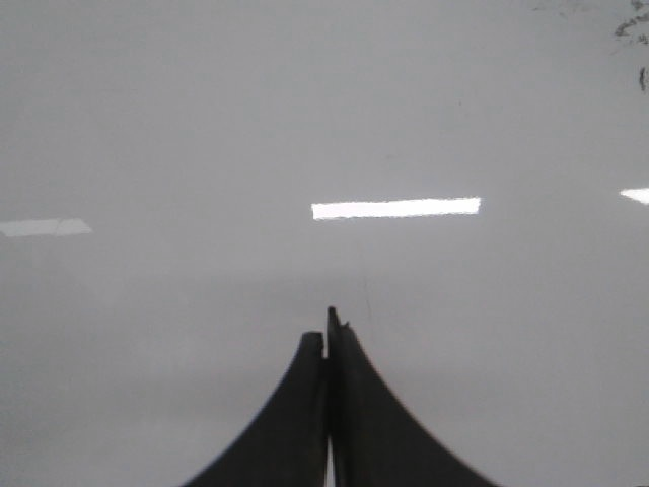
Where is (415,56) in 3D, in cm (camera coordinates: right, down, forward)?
(5.8, -10.9, 31.1)

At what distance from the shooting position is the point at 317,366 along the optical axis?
0.310 ft

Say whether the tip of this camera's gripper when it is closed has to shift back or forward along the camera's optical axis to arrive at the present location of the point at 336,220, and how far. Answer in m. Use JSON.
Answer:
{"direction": "forward", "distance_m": 0.192}

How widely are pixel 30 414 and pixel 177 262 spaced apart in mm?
139

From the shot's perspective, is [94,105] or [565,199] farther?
[94,105]

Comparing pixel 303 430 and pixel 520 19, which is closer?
pixel 303 430

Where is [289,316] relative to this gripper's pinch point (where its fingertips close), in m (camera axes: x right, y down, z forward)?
(-0.023, 0.020, 0.191)

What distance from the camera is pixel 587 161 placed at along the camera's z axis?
300mm

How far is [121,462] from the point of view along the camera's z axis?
318 millimetres

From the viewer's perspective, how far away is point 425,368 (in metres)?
0.300

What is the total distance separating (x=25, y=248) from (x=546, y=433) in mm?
349

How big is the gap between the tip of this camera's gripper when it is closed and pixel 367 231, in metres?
0.194

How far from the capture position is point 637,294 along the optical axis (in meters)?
0.294

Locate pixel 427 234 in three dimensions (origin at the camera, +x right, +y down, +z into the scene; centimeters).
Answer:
(6.5, 0.2, 30.4)

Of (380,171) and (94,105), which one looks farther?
(94,105)

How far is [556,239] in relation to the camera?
0.298 metres

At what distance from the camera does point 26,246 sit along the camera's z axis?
338mm

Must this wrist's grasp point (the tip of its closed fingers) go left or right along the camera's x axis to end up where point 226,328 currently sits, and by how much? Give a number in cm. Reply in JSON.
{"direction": "left", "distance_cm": 6.2}

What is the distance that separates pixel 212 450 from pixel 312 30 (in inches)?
10.62

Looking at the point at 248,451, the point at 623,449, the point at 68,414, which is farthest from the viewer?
the point at 68,414

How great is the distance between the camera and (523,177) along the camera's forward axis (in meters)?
0.302

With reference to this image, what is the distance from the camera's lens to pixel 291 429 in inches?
2.94

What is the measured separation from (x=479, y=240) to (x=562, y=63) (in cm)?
11.8

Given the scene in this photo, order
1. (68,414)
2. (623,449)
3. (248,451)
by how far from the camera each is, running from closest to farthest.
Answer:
1. (248,451)
2. (623,449)
3. (68,414)

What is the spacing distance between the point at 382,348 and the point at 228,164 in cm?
14.9

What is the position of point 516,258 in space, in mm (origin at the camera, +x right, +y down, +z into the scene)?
(117, 16, 299)

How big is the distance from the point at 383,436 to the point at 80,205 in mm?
312
